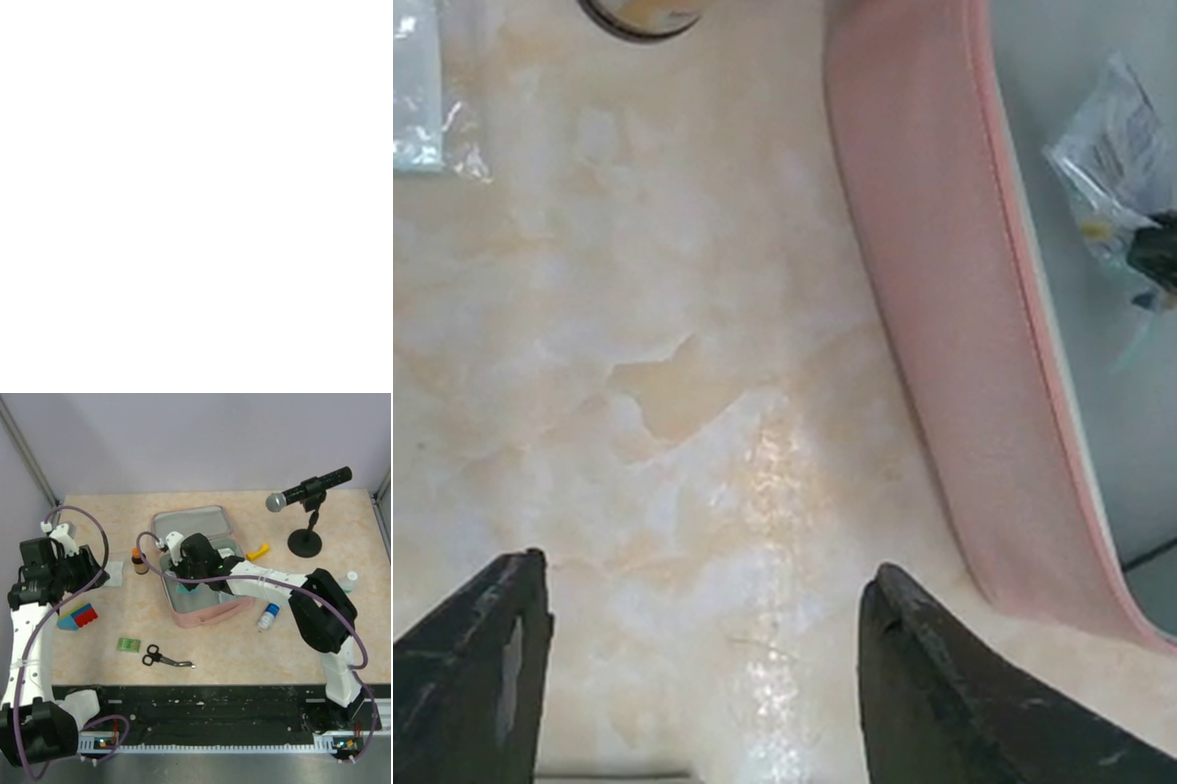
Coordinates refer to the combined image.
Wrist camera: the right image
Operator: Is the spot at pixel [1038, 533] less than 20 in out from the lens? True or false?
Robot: True
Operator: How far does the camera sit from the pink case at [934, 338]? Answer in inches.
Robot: Approximately 13.9 in
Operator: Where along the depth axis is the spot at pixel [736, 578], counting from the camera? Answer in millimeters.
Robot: Approximately 362 mm
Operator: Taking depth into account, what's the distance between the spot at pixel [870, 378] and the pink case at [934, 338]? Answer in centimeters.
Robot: Approximately 3.5 cm
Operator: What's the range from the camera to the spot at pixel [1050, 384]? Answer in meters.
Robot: Approximately 0.312 m
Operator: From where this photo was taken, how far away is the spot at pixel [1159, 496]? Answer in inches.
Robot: Approximately 16.6 in
